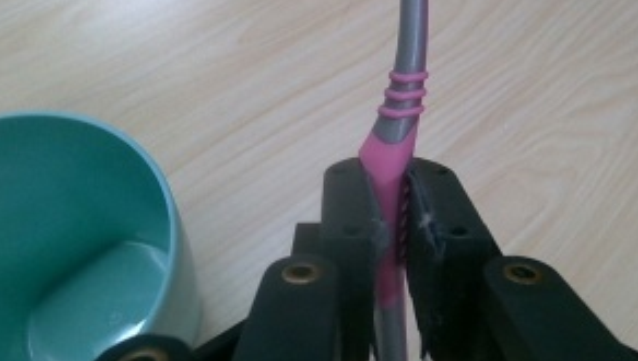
Operator: whether the teal bowl at (12, 243) is farther from the viewer than the spot at (479, 38)
Reply YES or NO.
Robot: NO
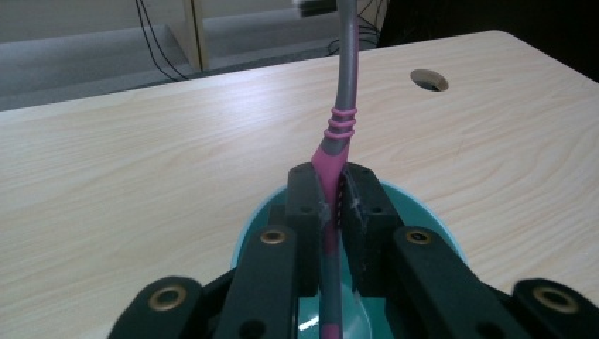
Operator: whether the spot at (462, 67) is farther from the viewer than the toothbrush at (339, 119)
Reply YES or NO.
Robot: YES
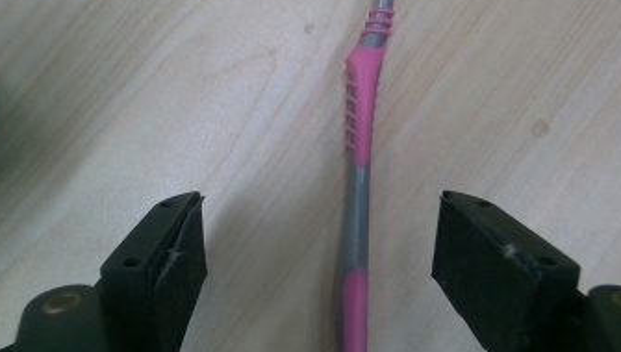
Operator: whether the toothbrush at (360, 158) is farther from the viewer than the spot at (557, 336)
Reply YES or NO.
Robot: YES
